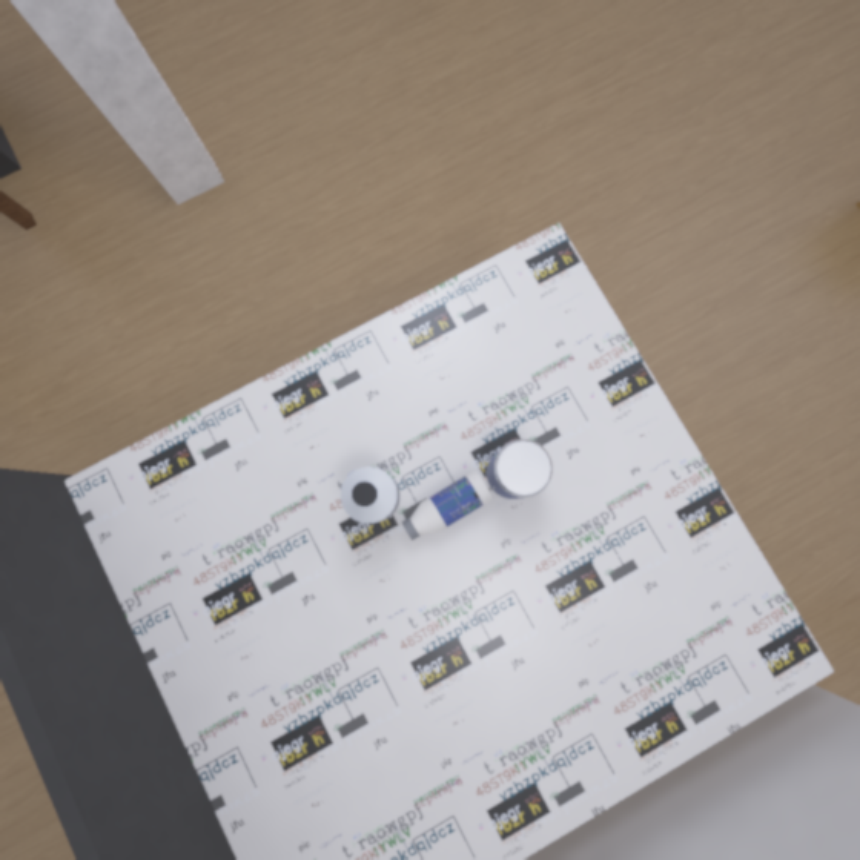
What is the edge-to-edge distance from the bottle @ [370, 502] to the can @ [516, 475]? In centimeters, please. 13cm
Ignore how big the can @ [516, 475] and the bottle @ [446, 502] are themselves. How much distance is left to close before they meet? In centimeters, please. 1cm
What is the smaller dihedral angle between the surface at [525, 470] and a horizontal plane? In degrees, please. 0°
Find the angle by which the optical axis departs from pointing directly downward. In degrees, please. 8°
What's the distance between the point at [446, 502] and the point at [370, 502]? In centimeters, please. 14cm
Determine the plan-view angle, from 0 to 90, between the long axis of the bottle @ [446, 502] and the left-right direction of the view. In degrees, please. 31°
